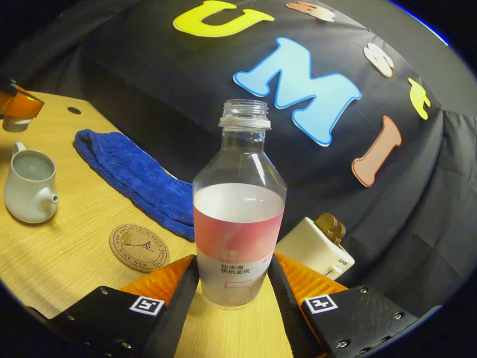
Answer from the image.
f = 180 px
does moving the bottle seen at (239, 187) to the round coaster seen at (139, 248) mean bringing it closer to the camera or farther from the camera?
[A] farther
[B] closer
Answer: A
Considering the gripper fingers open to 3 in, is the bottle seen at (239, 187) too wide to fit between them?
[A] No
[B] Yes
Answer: A
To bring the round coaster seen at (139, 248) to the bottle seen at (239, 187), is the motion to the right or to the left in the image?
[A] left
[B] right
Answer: B
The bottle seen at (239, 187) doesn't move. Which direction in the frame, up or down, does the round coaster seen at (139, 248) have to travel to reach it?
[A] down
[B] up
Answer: B
